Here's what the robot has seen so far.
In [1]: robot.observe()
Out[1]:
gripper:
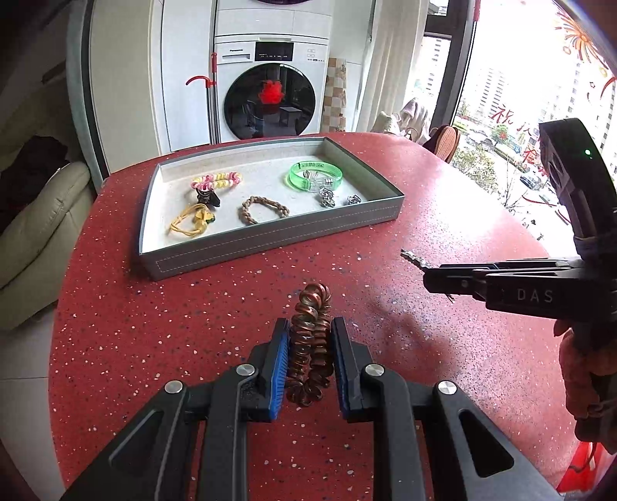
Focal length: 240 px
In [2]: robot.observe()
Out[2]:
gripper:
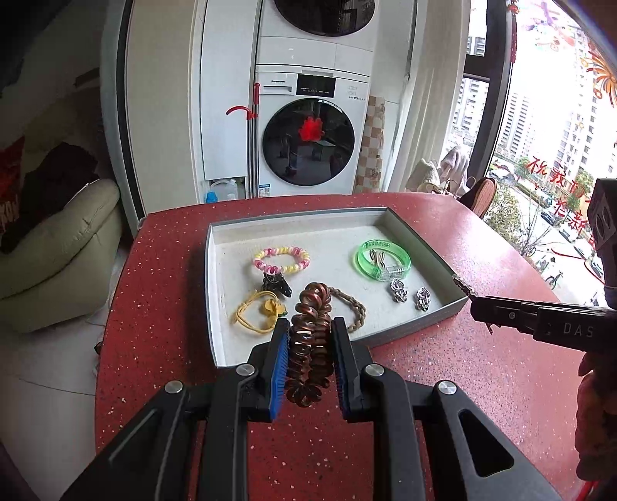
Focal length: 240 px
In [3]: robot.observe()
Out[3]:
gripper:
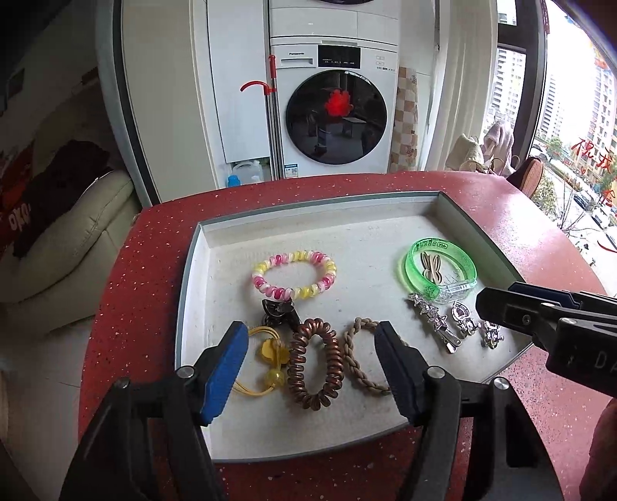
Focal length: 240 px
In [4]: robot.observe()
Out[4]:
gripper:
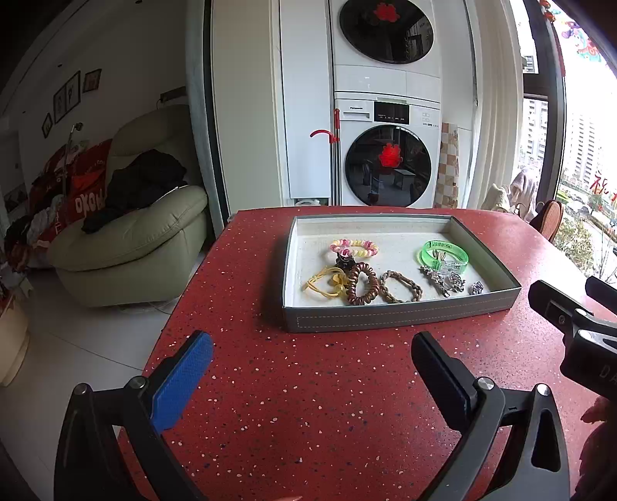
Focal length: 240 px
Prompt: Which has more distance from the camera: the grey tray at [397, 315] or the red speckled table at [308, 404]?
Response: grey tray

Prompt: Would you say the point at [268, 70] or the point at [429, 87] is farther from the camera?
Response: point at [429, 87]

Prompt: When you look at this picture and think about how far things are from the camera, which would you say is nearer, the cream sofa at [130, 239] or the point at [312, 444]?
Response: point at [312, 444]

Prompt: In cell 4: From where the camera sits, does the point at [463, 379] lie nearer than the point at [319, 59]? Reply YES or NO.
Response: YES

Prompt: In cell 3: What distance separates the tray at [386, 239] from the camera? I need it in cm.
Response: 24.4

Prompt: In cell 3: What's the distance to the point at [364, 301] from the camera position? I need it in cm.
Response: 19.2

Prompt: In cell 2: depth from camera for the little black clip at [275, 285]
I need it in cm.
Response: 25.7

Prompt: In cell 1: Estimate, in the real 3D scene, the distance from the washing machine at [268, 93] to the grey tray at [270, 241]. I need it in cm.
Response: 115.3

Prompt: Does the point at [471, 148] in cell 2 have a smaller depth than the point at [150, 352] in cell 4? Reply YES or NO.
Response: NO

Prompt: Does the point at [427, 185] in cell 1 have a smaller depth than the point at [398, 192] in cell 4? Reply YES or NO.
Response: YES

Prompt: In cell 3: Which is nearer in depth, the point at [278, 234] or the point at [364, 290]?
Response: point at [364, 290]

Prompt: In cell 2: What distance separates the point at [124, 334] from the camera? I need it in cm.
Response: 19.9

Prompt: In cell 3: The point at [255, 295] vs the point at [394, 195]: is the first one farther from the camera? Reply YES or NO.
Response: NO

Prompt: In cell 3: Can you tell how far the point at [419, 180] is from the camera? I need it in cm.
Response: 35.6

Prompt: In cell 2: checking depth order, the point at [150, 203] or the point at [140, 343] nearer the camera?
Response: point at [140, 343]

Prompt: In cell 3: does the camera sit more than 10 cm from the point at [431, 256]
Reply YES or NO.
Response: YES

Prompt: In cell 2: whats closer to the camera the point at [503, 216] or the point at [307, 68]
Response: point at [307, 68]

